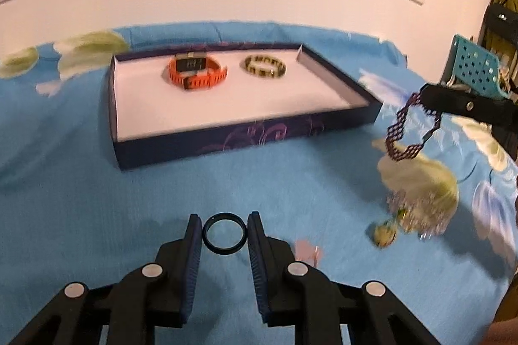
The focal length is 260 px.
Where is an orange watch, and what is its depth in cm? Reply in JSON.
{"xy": [191, 62], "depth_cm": 32.1}
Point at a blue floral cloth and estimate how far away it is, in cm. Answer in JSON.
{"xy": [17, 205], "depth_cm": 15.4}
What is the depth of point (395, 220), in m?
0.18
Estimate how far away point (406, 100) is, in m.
0.35
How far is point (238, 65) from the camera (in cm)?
35.6
